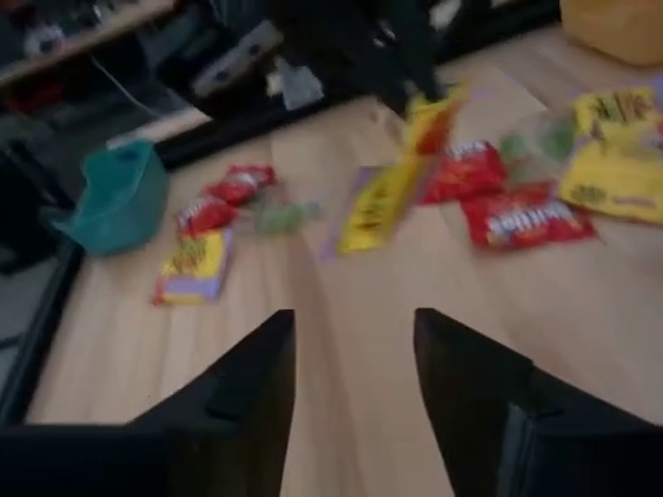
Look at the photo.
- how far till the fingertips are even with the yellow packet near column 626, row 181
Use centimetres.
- 22.8 centimetres
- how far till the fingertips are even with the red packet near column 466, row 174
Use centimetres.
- 28.0 centimetres
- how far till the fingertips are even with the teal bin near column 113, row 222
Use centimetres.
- 36.0 centimetres
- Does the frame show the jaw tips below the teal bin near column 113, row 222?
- yes
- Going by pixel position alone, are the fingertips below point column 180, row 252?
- yes
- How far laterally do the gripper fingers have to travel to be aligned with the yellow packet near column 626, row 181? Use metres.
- right 0.223 metres
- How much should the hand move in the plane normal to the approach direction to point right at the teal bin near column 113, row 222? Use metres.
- left 0.218 metres; down 0.077 metres
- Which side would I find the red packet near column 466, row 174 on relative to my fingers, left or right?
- right
